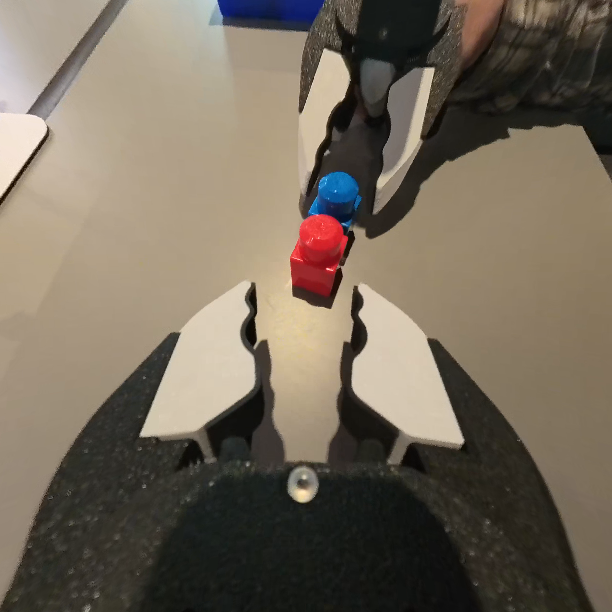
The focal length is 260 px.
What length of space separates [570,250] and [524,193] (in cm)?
6.7

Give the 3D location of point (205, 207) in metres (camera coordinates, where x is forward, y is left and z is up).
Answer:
(0.234, 0.091, 0.089)

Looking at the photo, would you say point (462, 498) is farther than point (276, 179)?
No

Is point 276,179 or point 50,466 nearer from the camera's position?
point 50,466

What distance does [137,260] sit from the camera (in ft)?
0.697

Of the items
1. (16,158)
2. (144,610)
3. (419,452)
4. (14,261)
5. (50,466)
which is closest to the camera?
(144,610)

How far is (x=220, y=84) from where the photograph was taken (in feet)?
0.996

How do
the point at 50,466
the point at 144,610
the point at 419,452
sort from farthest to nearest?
the point at 50,466, the point at 419,452, the point at 144,610

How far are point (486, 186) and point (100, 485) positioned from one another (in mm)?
328

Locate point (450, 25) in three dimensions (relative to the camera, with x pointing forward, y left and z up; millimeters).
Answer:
(162, -90, 176)

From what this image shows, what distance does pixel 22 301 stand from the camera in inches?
7.74

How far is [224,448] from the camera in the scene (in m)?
0.058

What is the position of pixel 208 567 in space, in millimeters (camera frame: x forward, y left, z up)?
(40, 15, -40)

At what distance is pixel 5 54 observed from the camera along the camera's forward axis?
318 millimetres

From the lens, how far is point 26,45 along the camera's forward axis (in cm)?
32.6

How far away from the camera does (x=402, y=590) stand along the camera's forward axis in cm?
3.9

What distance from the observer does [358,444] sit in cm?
16.4

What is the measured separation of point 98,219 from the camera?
0.227 metres

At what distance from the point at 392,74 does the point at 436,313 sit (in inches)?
7.00

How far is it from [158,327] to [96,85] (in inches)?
12.56

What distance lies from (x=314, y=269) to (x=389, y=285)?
0.070 meters

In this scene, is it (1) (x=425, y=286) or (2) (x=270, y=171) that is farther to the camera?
(2) (x=270, y=171)

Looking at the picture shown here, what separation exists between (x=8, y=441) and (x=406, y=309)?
276 millimetres
